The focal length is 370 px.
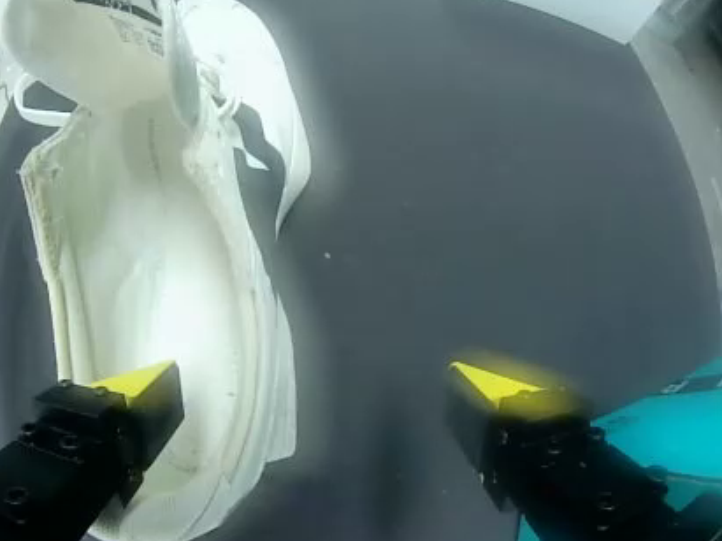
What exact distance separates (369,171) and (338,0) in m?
0.170

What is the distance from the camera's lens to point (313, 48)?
23.6 centimetres

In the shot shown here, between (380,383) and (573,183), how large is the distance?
0.676ft

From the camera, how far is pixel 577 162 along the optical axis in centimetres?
25.5

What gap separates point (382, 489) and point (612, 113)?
1.224ft

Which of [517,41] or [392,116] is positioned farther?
[517,41]

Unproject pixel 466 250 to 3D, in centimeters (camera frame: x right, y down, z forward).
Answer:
(6.4, -1.1, 22.0)

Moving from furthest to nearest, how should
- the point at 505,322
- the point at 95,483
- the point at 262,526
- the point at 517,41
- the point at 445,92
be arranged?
the point at 517,41, the point at 445,92, the point at 505,322, the point at 262,526, the point at 95,483

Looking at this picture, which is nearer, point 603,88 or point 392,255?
point 392,255

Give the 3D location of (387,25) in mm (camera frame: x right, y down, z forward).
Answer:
(27, -196, 253)

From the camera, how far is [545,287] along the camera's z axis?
0.224m

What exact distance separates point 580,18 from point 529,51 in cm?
13.8

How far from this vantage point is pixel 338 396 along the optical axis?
7.46 inches

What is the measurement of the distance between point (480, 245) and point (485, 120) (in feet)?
0.319

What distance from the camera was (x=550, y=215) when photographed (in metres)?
0.238

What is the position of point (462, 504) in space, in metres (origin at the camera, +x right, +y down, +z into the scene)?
(0.065, 0.142, 0.186)

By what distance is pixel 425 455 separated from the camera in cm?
19.0

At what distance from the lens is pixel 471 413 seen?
0.093 m

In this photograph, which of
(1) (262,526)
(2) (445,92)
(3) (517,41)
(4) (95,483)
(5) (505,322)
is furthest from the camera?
(3) (517,41)

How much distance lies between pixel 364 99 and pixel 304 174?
7.4cm

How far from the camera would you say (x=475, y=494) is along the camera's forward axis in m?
0.189

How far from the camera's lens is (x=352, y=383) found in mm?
192

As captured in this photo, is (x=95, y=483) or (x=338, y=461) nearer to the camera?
(x=95, y=483)
